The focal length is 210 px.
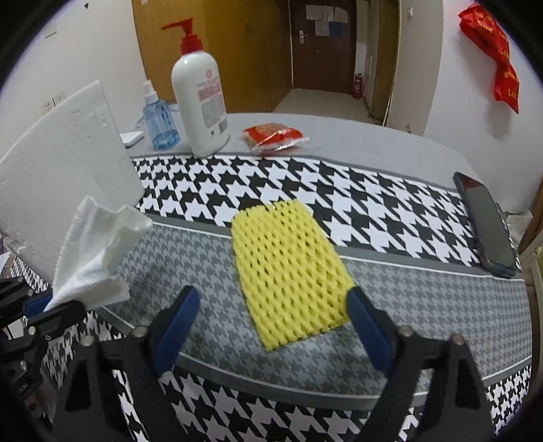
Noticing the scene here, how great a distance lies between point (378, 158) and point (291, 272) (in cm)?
20.7

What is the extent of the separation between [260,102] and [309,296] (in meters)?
2.175

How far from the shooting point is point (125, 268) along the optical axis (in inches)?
6.39

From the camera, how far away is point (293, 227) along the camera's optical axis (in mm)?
161

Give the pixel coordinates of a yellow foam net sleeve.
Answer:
(288, 272)

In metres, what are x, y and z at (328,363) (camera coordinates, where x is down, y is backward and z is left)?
(0.084, -0.110, -0.036)

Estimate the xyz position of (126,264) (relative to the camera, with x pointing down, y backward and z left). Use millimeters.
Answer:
(32, -166, 142)

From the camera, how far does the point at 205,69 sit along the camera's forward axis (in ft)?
0.598

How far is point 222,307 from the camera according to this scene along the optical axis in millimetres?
139

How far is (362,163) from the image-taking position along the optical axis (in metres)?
0.235

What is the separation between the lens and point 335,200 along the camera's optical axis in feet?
0.642

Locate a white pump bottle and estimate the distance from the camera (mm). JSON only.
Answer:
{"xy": [200, 99], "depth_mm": 203}

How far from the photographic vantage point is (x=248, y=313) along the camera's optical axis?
5.35 inches

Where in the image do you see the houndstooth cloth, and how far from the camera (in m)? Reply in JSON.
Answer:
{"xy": [390, 211], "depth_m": 0.184}

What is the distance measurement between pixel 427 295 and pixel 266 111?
237.8 cm

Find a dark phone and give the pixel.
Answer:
(485, 224)

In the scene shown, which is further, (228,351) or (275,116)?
(275,116)

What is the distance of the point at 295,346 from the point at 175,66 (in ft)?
1.000

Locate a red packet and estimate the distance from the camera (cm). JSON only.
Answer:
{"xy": [275, 136], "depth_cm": 23.9}

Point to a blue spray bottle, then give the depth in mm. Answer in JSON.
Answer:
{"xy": [160, 122], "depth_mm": 272}

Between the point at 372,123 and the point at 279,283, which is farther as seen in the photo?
the point at 372,123

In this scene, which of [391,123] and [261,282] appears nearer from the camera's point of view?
[261,282]

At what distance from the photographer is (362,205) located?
190 millimetres
